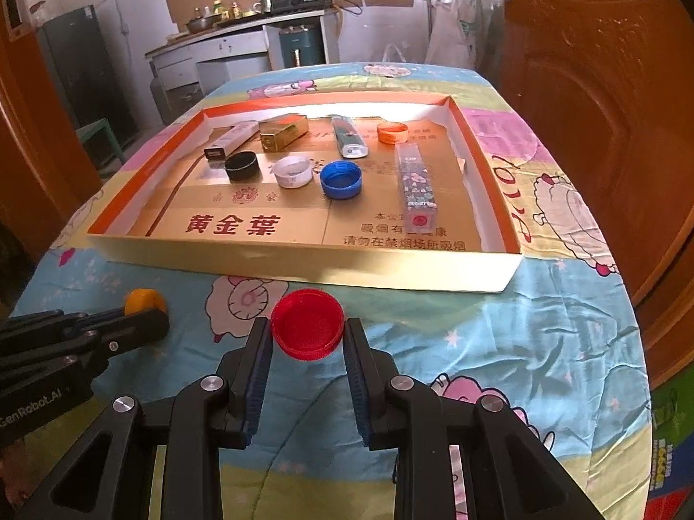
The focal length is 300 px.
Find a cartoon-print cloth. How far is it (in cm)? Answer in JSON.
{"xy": [555, 346], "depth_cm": 11.4}
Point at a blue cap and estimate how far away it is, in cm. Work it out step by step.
Location: (340, 176)
Edge pixels: (320, 179), (361, 179)
Size in the image = 361 - 320 = 41 px
Real size ≈ 3.1 cm
Distance from the camera = focal length · real size / size in the image = 300 · 3.1 / 41 = 22.7 cm
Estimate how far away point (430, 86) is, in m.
0.385
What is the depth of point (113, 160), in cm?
204.5
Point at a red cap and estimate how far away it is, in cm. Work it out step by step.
Location: (308, 320)
Edge pixels: (307, 288), (307, 360)
Size in the image = 360 - 288 = 72 px
Real size ≈ 3.1 cm
Distance from the camera = focal length · real size / size in the image = 300 · 3.1 / 72 = 12.9 cm
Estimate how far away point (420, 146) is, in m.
0.249
